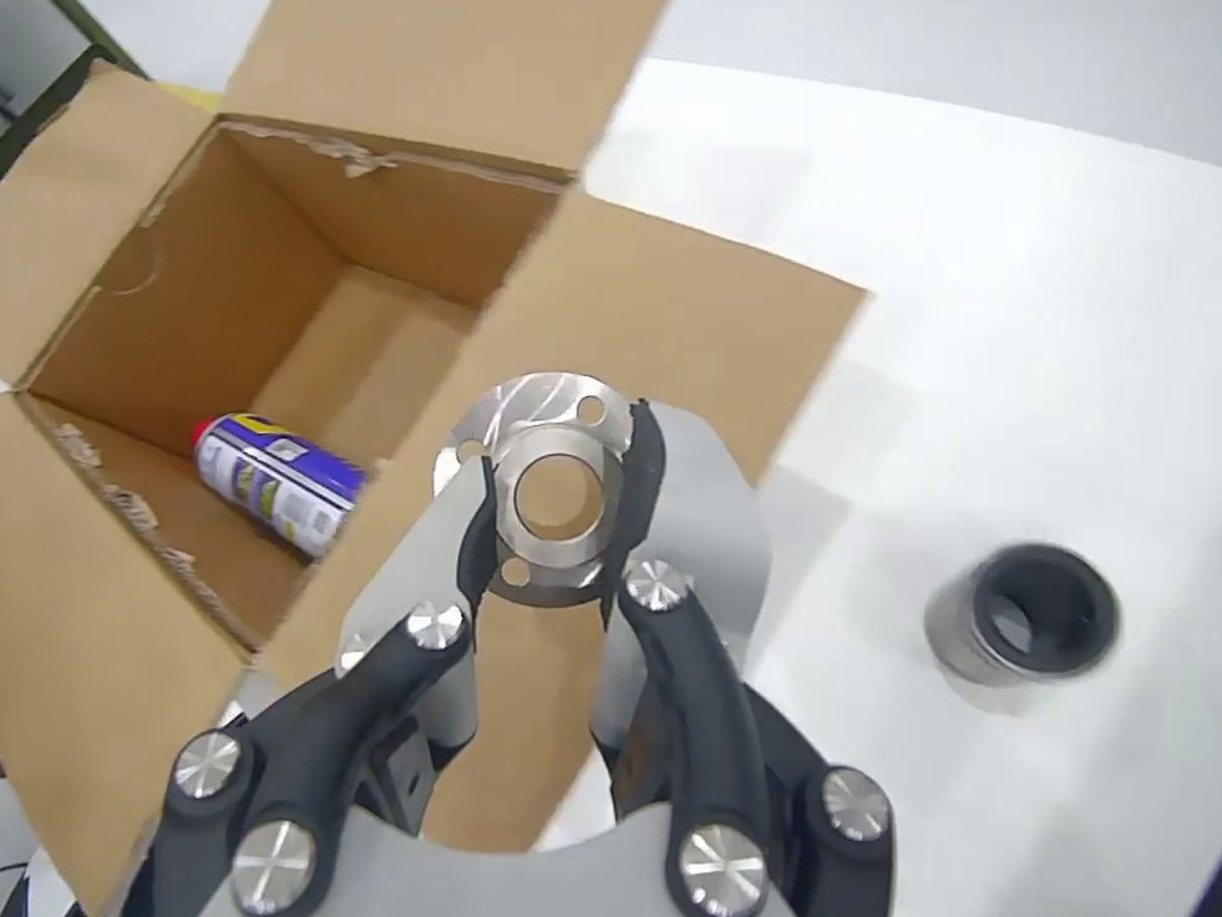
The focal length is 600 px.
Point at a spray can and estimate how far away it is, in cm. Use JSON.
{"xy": [278, 479], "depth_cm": 37.1}
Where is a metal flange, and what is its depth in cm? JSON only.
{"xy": [546, 413], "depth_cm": 13.1}
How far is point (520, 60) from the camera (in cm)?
26.6
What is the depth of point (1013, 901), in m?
0.226
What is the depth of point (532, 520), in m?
0.125
